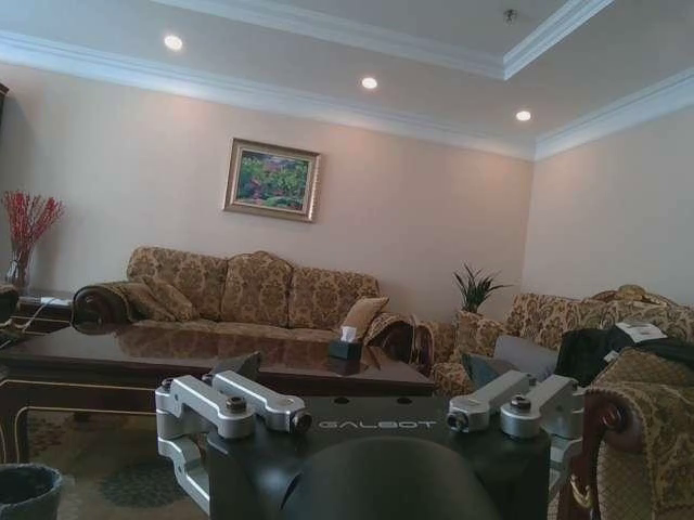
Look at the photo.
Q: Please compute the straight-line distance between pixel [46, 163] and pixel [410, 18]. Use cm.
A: It comes to 299.8cm.
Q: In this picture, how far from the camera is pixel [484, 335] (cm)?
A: 266.3cm from the camera.
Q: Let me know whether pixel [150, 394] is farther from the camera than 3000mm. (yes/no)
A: No
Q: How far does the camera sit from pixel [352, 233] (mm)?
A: Around 3884mm.
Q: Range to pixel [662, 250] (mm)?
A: The camera is 2811mm from pixel [662, 250].
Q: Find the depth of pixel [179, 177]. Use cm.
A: Looks like 358.1cm.
